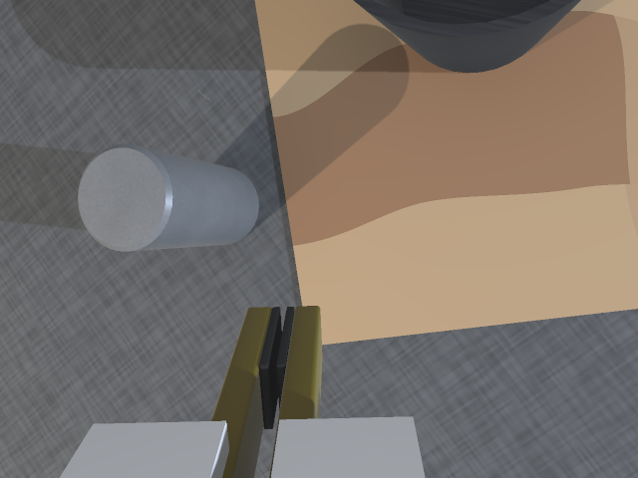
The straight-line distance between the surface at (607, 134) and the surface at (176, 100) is 7 inches.
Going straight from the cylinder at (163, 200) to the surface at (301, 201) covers 3 inches.
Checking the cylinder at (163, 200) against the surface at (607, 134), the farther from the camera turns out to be the surface at (607, 134).
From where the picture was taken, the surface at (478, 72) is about 8 inches away.
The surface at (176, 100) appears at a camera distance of 10 inches.
